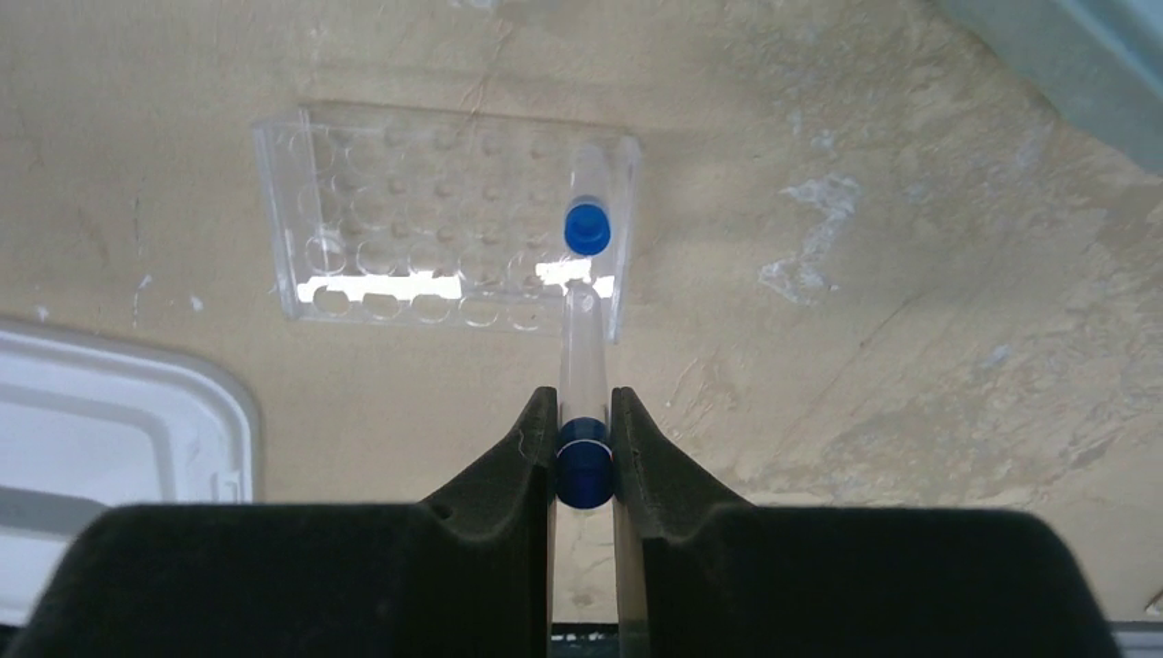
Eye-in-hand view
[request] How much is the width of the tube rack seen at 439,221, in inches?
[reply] Approx. 3.6 in.
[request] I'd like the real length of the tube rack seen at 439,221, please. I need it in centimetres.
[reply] Approx. 15.2 cm.
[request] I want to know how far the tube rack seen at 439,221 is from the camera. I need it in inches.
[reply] Approx. 9.8 in.
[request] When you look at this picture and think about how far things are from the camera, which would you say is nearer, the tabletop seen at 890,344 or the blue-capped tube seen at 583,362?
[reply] The blue-capped tube.
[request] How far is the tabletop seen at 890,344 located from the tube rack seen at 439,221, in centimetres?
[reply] Approx. 21.5 cm.
